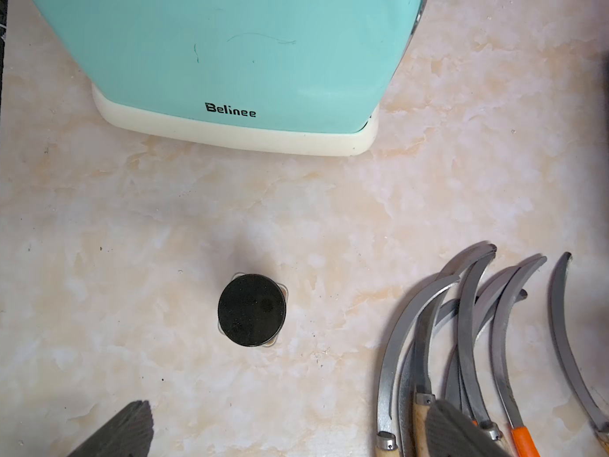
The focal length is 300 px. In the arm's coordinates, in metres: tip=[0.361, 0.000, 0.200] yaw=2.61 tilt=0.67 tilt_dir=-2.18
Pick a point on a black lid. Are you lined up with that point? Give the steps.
Black lid: at (252, 311)
Where the gripper would land, going straight down: (274, 351)
Gap right in the picture ≈ -0.015 m
Gap up in the picture ≈ 0.033 m
Picture right, in the arm's axes = (cos(yaw), sin(yaw)) = (cos(2.61), sin(2.61)) = (-0.862, 0.507)
Picture up, in the arm's axes = (-sin(yaw), cos(yaw)) = (-0.507, -0.862)
Move = gap right × picture right + gap up × picture up = -0.015 × (-0.862, 0.507) + 0.033 × (-0.507, -0.862) = (-0.004, -0.036) m
Target = tip + move = (0.361, 0.000) + (-0.004, -0.036) = (0.357, -0.036) m
Distance to move = √((-0.004)² + (-0.036)²) = 0.036 m
Lined up (within 0.02 m)? 0.036 ≥ 0.02, so no
